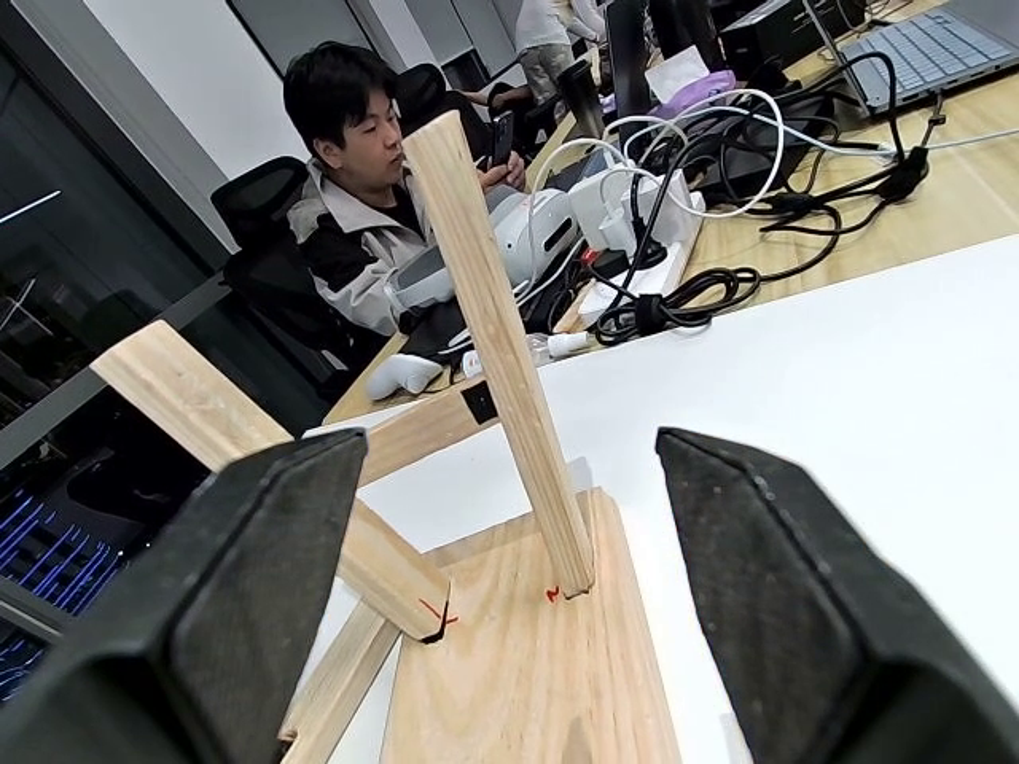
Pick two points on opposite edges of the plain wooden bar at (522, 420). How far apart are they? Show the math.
Physical size ≈ 21.4 cm
Edges: (429, 124), (577, 594)
Apparent size = √((577 - 429)² + (594 - 124)²) = 493 px
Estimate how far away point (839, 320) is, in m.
0.33
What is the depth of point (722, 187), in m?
0.55
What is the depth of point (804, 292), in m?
0.38
